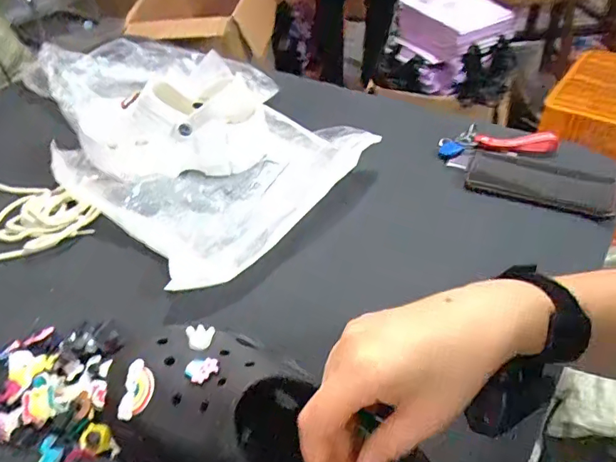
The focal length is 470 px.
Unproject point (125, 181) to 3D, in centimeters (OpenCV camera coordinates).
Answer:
(-24.2, -6.5, 62.7)

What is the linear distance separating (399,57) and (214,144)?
1.101 metres

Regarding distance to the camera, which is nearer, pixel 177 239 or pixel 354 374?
pixel 354 374

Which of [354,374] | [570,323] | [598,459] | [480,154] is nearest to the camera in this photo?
[354,374]

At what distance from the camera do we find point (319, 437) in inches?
9.50

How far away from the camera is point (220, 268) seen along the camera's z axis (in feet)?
1.605

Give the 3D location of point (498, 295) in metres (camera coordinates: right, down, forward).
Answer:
(0.109, 0.037, 0.270)

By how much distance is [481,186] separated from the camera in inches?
22.22

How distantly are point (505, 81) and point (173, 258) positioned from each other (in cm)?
137.4

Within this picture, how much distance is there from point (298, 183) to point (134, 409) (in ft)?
1.134

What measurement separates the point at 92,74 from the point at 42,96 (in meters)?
0.094

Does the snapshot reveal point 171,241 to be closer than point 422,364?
No

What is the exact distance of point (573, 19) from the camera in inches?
90.01

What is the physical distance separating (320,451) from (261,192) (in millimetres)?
361

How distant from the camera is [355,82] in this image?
95.89 inches

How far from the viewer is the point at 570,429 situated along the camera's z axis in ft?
2.273

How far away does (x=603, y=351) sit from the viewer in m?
0.331

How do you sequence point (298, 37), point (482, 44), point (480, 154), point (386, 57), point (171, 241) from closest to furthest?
1. point (171, 241)
2. point (480, 154)
3. point (482, 44)
4. point (386, 57)
5. point (298, 37)

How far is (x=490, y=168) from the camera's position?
0.589 m

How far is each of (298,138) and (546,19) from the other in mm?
2091

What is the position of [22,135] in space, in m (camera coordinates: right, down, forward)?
(-0.453, -0.151, 0.747)

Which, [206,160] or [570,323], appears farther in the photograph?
[206,160]

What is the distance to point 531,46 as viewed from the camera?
2.259 m
